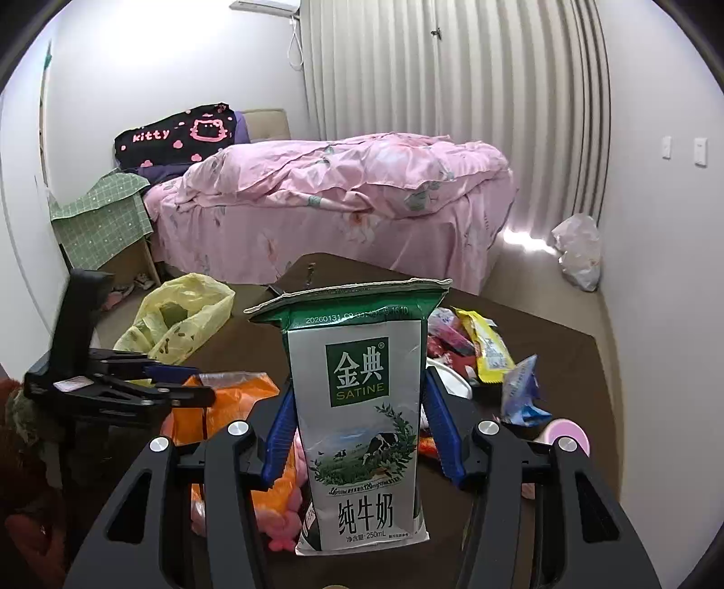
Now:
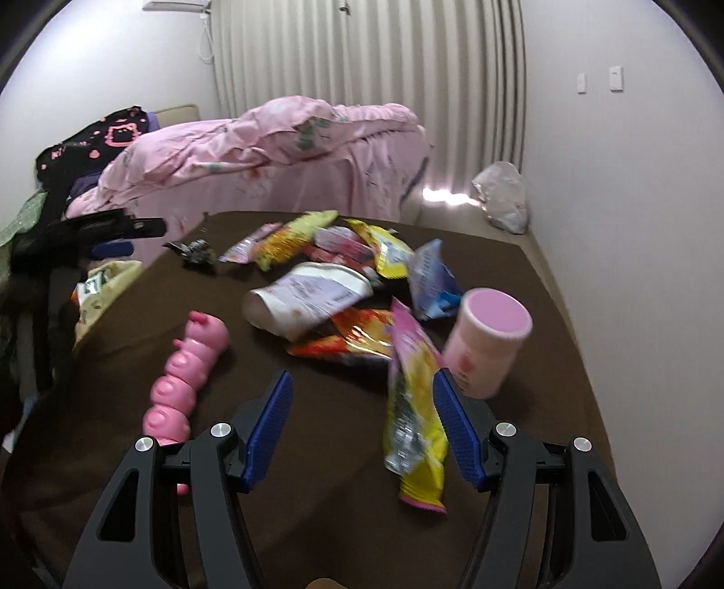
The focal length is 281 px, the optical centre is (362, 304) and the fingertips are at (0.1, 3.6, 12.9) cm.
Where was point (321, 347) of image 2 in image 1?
[425, 446]
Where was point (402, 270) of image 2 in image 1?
[499, 377]
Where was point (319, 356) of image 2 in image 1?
[422, 452]
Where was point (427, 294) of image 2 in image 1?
[515, 404]
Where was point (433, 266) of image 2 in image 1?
[525, 379]
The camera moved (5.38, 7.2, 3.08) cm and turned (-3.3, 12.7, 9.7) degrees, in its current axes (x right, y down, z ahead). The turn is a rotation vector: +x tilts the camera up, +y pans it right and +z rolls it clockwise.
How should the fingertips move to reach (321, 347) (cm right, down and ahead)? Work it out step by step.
Same point in image 1: (425, 446)
Lens distortion: too large to triangulate
Depth by eye ≈ 19.9 cm
Right of the camera = (x - centre x) × depth / focal length = (321 - 362) × 19.9 / 281 = -2.9 cm
Down from the camera = (y - centre y) × depth / focal length = (347 - 304) × 19.9 / 281 = 3.0 cm
Offset = (right, down, depth) - fingertips = (-2.9, 3.0, 19.9) - (0.1, 3.6, 12.9) = (-3.0, -0.6, 7.0) cm
Is that point where the fingertips would close? no
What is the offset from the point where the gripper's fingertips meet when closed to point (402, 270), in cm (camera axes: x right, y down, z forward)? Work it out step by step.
Same point in image 1: (499, 377)
Lens distortion: too large to triangulate
Depth by eye ≈ 26.4 cm
Right of the camera = (x - centre x) × depth / focal length = (402 - 362) × 26.4 / 281 = 3.8 cm
Down from the camera = (y - centre y) × depth / focal length = (270 - 304) × 26.4 / 281 = -3.2 cm
Offset = (right, down, depth) - fingertips = (3.8, -3.2, 26.4) - (0.1, 3.6, 12.9) = (3.7, -6.8, 13.5) cm
Is that point where the fingertips would close? no
